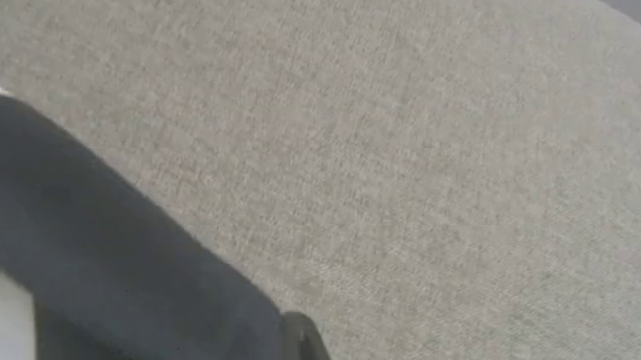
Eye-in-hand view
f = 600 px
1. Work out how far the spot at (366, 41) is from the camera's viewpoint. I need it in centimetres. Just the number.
20.2
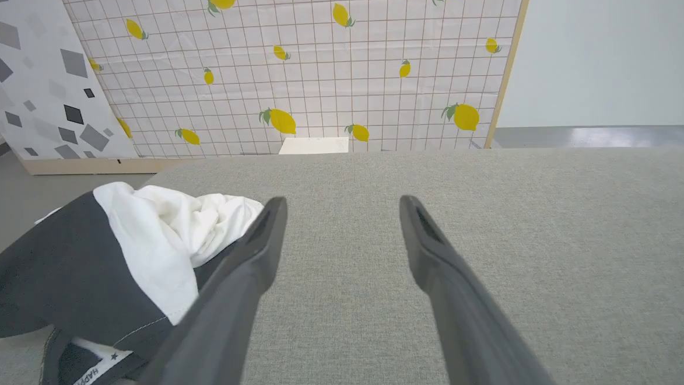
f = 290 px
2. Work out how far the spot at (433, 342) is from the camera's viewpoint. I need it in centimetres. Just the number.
21.5
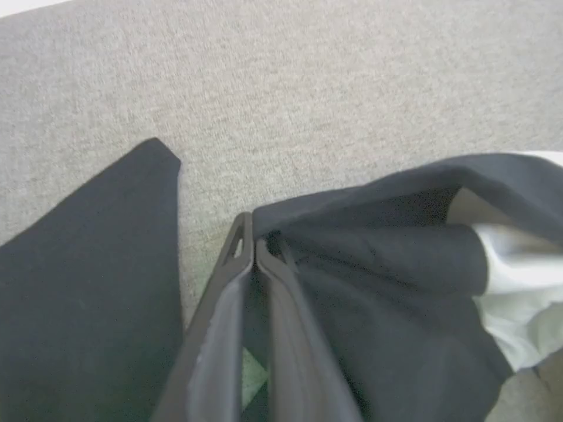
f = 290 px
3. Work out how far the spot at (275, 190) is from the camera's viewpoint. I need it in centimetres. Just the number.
13.9
